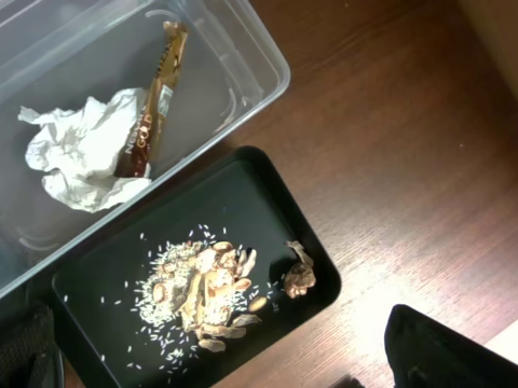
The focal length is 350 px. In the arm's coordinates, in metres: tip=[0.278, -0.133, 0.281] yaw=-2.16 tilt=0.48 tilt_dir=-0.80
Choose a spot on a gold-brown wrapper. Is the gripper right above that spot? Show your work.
Gold-brown wrapper: at (137, 154)
Going straight down, the gripper lands at: (189, 236)
Offset right in the picture ≈ -0.051 m
Offset up in the picture ≈ 0.081 m
Picture right, in the arm's axes = (cos(yaw), sin(yaw)) = (cos(-2.16), sin(-2.16)) = (-0.556, -0.831)
Picture up, in the arm's axes = (-sin(yaw), cos(yaw)) = (0.831, -0.556)
Move = offset right * picture right + offset up * picture up = -0.051 * (-0.556, -0.831) + 0.081 * (0.831, -0.556) = (0.096, -0.003) m
New position = tip + move = (0.278, -0.133) + (0.096, -0.003) = (0.374, -0.136) m
Distance to move = sqrt(0.096^2 + (-0.003)^2) = 0.096 m
Lined up (within 0.02 m)? 0.096 >= 0.02, so no
